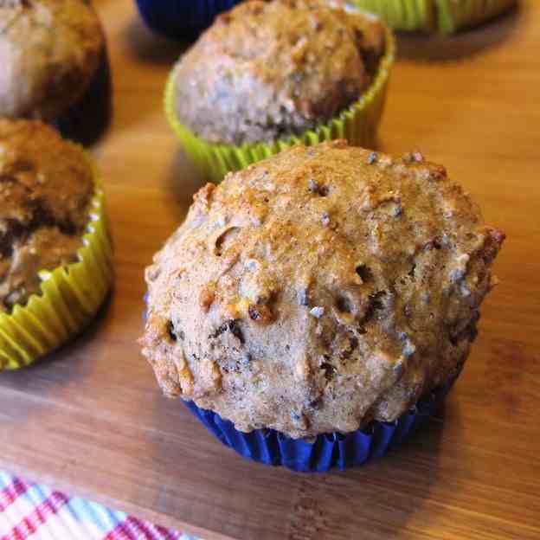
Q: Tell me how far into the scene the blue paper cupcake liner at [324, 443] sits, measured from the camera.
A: Roughly 23.1 centimeters
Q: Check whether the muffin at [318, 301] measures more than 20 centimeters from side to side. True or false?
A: False
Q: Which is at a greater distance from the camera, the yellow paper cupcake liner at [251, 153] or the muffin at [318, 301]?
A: The yellow paper cupcake liner
